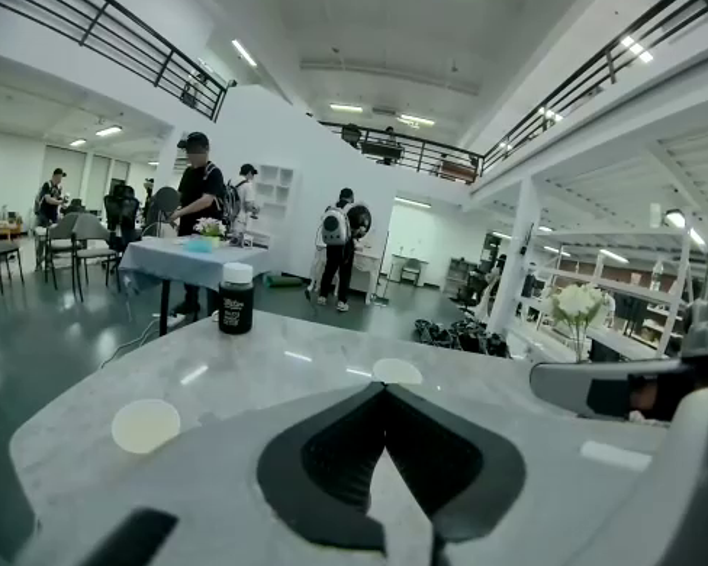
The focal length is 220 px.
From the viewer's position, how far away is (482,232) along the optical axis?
17.656ft

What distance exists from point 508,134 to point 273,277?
17.164ft

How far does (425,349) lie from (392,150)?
5.532m

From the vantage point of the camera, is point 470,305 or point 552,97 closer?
point 552,97

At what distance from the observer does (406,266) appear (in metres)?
5.724

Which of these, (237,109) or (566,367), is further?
(237,109)

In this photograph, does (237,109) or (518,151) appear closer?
(518,151)

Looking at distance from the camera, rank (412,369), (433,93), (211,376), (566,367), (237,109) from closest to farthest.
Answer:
(566,367) → (412,369) → (211,376) → (237,109) → (433,93)

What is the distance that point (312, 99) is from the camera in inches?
254.58

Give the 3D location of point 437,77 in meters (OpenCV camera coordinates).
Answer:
(2.157, -5.833, 4.478)

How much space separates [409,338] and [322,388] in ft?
7.258

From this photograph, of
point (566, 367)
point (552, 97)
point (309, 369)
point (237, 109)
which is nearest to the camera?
point (566, 367)

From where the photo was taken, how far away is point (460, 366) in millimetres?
529

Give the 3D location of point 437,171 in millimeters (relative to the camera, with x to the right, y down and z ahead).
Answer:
(1998, -2753, 4773)

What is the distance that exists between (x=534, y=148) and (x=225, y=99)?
568.1 centimetres

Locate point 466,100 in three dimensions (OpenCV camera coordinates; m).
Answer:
(3.279, -5.647, 4.963)

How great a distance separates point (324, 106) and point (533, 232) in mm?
8089

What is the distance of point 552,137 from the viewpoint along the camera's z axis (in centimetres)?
162.1

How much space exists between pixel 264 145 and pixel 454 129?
681.5 cm

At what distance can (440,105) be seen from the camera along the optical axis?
5.585m

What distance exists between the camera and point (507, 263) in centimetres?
250.9

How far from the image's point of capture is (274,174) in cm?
344.3

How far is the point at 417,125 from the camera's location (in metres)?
6.604
